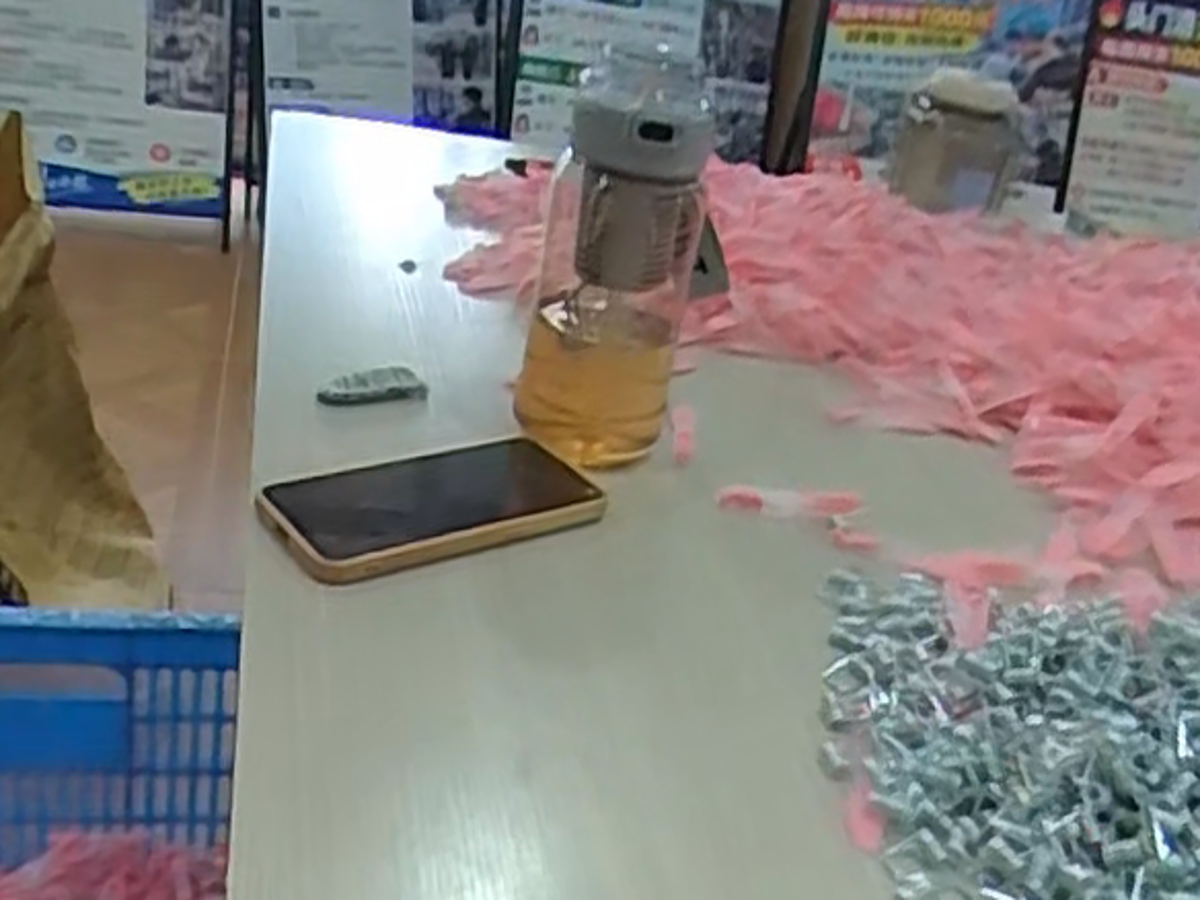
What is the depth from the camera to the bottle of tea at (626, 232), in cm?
65.6
